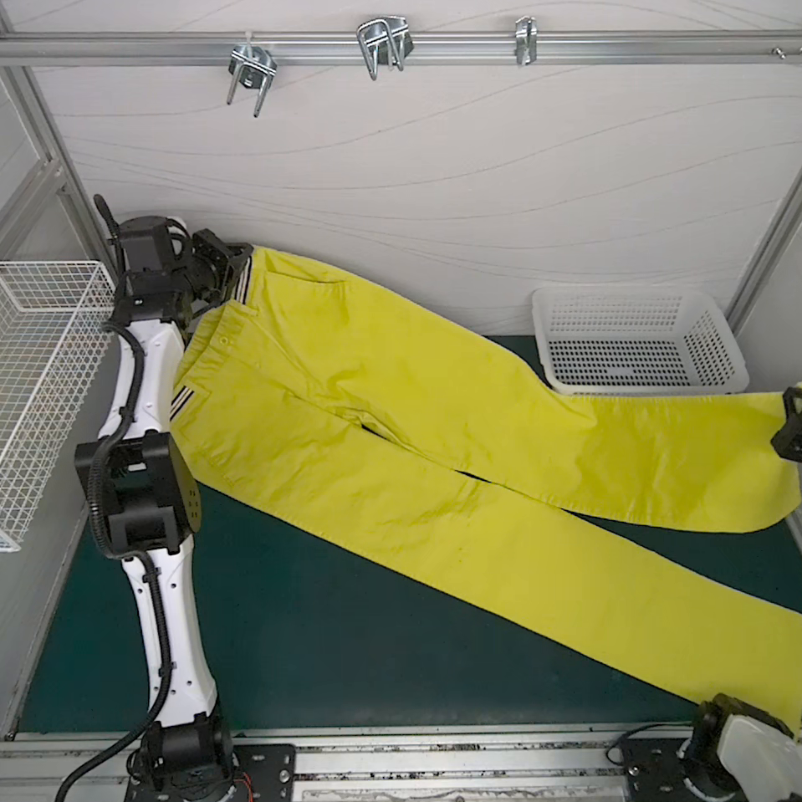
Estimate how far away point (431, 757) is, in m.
0.776
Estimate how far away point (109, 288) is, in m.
0.795
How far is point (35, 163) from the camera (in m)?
0.926
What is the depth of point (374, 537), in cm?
96.6
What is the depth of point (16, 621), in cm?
86.6
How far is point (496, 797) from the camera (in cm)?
74.1
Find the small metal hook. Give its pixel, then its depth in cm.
(527, 39), 80.3 cm
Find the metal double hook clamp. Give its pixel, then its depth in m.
(385, 40), 0.782 m
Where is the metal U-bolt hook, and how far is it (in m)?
(253, 66), 0.802 m
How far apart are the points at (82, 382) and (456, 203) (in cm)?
64.1
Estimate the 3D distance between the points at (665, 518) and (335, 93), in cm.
74.9
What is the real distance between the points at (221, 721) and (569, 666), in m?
0.459
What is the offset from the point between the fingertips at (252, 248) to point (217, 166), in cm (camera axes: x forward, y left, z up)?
2.9, 6.6, 13.9
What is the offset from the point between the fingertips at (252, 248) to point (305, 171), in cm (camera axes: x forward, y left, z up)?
3.2, -7.7, 13.4
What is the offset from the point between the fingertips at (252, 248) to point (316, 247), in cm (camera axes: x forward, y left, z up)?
15.4, -7.6, 3.9
